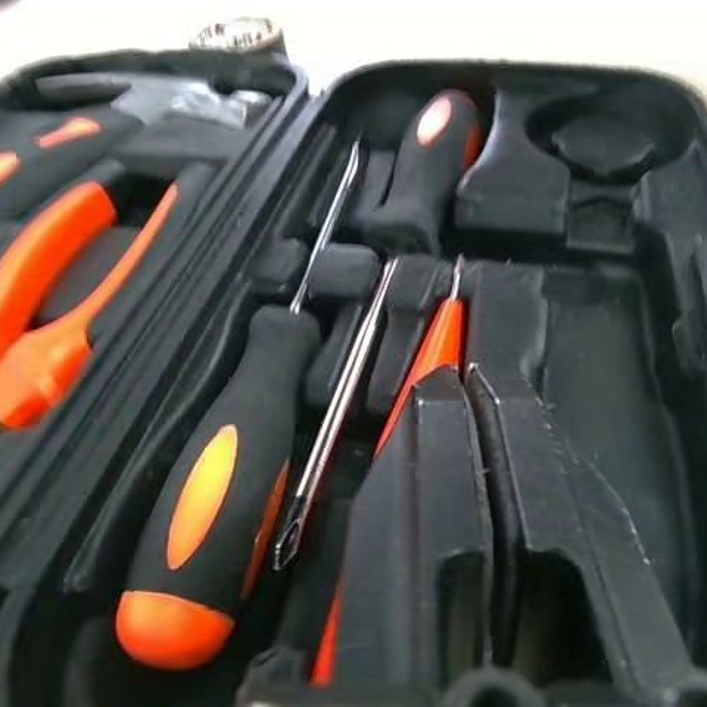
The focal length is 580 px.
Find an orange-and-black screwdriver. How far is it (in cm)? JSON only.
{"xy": [441, 349], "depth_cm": 14.0}
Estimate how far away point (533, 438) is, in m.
0.068
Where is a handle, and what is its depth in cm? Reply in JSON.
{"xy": [205, 536], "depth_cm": 11.1}
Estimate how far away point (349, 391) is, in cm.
14.0
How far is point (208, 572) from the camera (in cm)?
10.9
